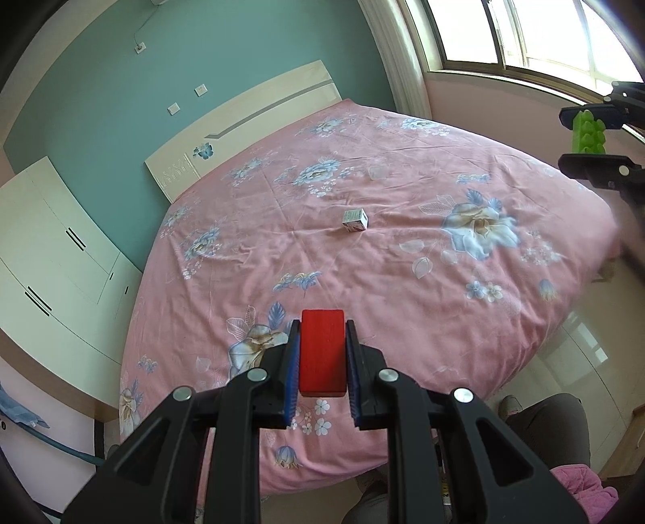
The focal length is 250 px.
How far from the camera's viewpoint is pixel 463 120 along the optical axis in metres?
1.445

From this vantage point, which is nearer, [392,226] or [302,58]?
[392,226]

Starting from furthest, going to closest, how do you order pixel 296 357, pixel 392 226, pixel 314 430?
pixel 392 226
pixel 314 430
pixel 296 357

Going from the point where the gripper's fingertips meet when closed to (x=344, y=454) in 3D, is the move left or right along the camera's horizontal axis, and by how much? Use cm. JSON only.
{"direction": "right", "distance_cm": 3.5}

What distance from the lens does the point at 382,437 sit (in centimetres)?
34.9

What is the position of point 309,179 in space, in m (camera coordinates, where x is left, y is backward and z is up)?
(0.066, -1.015, 0.380)

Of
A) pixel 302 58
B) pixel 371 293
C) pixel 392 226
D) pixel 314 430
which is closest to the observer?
pixel 314 430

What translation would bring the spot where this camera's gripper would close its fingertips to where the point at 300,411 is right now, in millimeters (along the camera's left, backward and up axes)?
(48, -286, -243)

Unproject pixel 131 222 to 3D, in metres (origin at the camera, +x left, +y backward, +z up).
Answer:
(1.971, -1.907, 0.458)

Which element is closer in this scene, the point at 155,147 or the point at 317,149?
the point at 317,149

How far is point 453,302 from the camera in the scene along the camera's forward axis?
43.5cm

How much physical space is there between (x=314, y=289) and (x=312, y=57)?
2.132m

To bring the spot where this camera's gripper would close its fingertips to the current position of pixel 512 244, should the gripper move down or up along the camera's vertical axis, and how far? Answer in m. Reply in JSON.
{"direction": "up", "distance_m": 0.088}

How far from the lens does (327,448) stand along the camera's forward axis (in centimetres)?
35.4

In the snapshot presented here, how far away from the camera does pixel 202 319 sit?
0.689 metres

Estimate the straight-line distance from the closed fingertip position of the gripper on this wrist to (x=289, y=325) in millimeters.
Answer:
442

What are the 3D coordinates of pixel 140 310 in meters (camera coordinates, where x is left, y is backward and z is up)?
(0.847, -0.888, -0.195)

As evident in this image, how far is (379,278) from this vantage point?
1.819ft

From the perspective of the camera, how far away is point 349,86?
1.826m

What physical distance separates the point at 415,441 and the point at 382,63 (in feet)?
8.803

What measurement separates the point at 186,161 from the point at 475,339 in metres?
2.274

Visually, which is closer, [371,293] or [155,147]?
[371,293]

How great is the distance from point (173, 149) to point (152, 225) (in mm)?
826

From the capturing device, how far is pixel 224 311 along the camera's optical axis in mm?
670

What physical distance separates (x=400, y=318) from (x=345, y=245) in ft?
0.898

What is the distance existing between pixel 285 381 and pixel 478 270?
50.7 cm

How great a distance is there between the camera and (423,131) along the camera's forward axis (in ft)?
3.182
